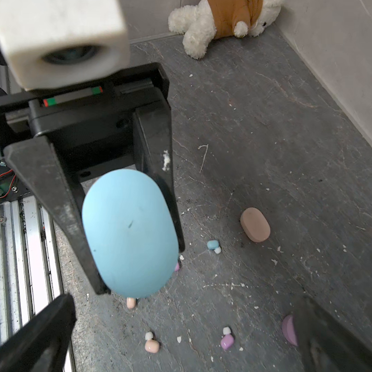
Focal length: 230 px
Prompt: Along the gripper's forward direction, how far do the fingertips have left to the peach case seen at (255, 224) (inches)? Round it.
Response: 11 in more.

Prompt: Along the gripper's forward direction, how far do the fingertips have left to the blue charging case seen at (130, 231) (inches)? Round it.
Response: 1 in more.

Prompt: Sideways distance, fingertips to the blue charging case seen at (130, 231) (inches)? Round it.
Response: Probably 1 in to the left.

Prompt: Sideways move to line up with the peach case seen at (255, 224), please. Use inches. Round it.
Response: About 5 in to the right.

